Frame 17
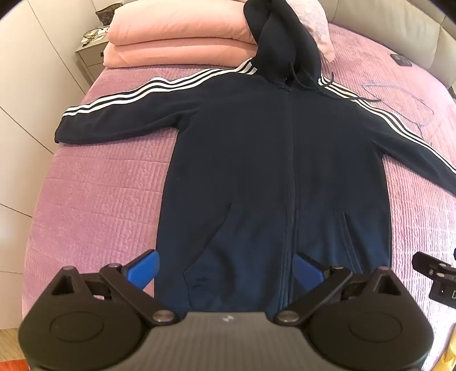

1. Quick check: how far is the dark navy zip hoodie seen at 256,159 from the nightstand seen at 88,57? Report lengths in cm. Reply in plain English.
The distance is about 143.9 centimetres.
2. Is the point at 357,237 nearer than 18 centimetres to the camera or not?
No.
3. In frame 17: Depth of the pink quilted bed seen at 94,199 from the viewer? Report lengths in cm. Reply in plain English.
The depth is 39.1 centimetres.
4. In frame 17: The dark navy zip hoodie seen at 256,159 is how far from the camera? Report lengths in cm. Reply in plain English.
About 40.7 centimetres from the camera.
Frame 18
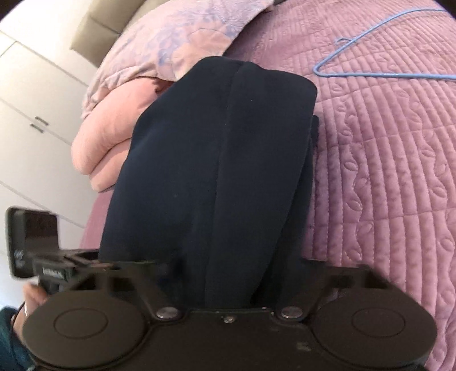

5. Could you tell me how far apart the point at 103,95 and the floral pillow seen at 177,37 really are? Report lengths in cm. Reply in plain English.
Close to 28.7 centimetres.
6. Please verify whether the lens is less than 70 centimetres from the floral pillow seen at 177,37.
Yes.
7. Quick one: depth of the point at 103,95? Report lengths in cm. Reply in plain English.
It's 44.0 centimetres away.
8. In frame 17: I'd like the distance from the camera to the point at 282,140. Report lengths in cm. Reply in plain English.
42.2 centimetres, roughly.
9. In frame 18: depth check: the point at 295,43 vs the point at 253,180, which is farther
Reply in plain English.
That would be the point at 295,43.
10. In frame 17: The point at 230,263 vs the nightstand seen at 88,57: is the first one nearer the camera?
Yes.
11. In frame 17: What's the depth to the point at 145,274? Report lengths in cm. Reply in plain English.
About 11.0 centimetres.
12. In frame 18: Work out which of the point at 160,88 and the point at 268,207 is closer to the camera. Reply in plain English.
The point at 268,207.
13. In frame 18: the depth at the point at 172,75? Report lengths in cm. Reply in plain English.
It's 29.8 centimetres away.
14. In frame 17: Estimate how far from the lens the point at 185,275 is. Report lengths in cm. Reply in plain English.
That's 34.0 centimetres.
